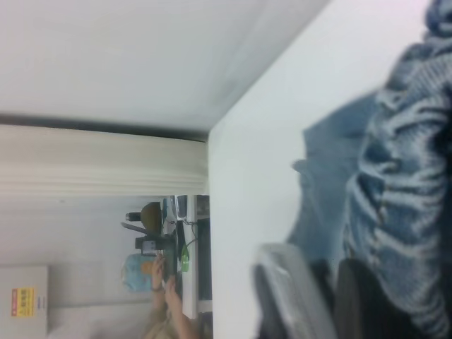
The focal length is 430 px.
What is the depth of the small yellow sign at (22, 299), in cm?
347.1
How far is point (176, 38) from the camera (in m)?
0.653
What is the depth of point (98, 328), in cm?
350.6
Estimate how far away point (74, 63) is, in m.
0.756
